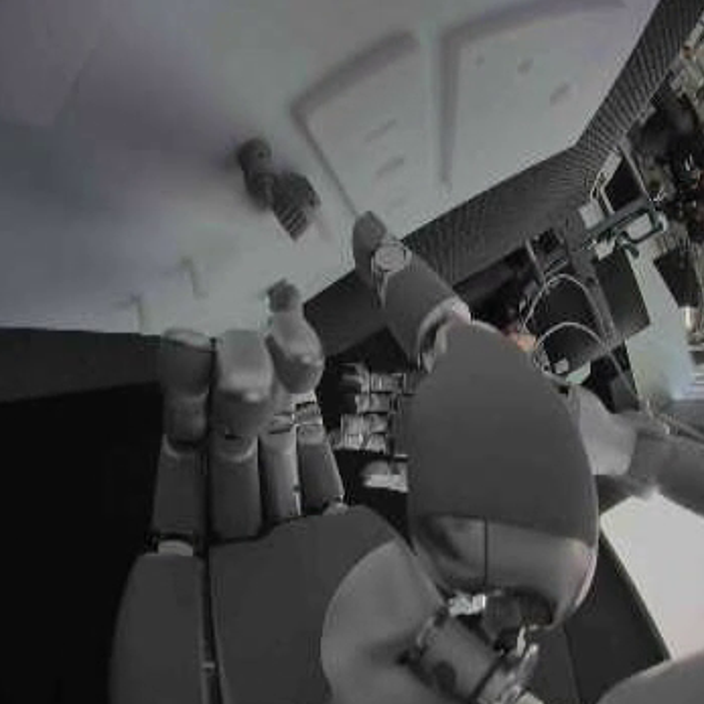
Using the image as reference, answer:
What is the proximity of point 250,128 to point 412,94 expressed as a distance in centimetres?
6.7

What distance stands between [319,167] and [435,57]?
0.218 ft

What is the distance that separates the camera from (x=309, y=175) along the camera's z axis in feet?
0.40

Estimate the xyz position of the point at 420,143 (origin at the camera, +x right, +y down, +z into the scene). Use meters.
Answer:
(0.037, -0.088, 0.125)

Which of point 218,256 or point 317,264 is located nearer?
point 218,256

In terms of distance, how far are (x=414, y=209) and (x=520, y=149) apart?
0.10 m

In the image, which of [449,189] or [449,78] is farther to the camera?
[449,189]

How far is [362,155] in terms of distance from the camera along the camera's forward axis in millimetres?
117

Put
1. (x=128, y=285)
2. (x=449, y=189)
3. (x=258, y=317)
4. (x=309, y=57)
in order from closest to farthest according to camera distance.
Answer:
1. (x=309, y=57)
2. (x=128, y=285)
3. (x=449, y=189)
4. (x=258, y=317)

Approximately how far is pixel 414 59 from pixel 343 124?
3.5 centimetres

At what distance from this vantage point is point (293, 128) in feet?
0.31

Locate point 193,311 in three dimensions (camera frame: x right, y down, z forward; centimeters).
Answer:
(-11.6, -2.4, 17.8)

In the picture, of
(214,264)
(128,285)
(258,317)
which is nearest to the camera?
(128,285)

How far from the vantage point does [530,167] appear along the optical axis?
0.21 m

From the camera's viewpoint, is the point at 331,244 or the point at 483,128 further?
the point at 331,244

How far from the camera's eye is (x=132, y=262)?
4.16 inches

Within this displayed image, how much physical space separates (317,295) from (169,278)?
16.8cm

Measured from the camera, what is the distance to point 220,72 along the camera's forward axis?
0.198 ft

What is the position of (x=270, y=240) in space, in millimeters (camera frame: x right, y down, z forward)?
(-49, -54, 155)

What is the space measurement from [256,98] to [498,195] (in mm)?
263

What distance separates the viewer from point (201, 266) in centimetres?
14.1

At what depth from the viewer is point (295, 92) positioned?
0.262 ft

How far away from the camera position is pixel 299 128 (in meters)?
0.10
